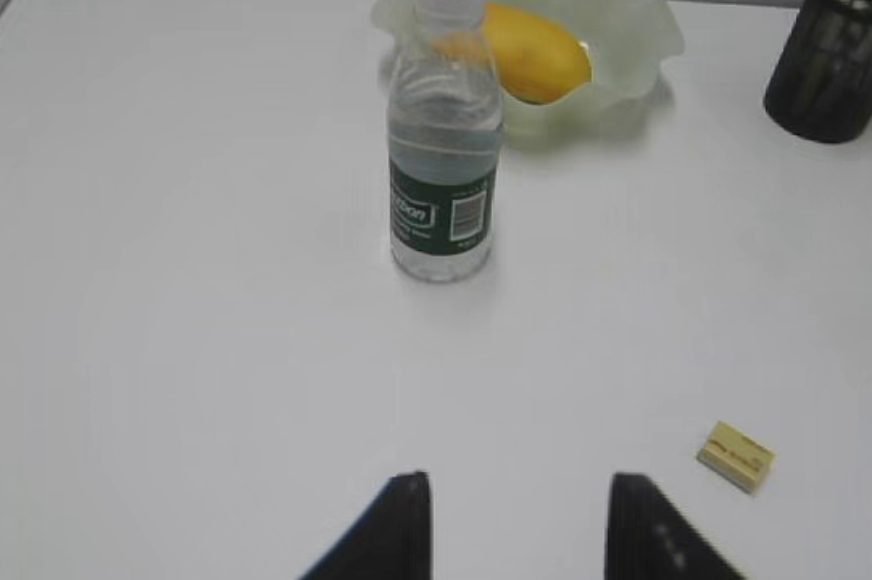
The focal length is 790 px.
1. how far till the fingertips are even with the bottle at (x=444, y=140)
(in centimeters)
28.8
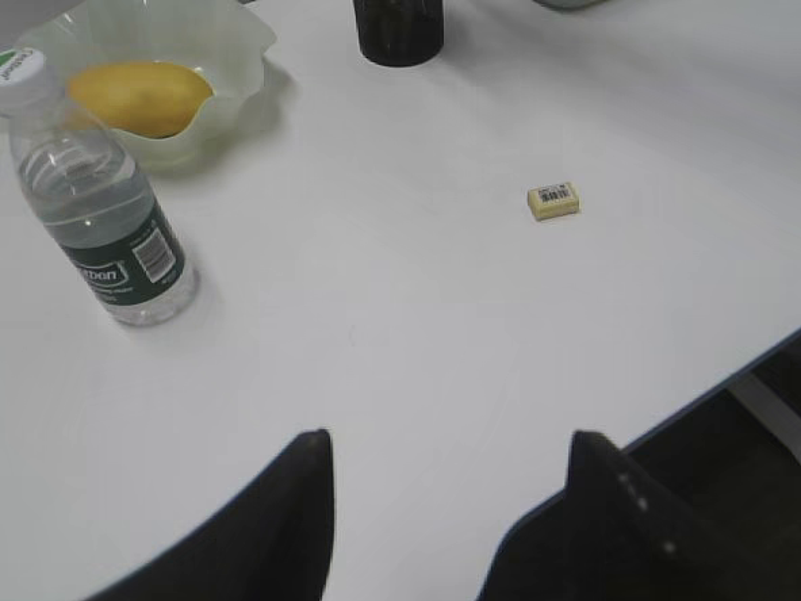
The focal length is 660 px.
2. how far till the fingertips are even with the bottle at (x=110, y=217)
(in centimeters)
25.1
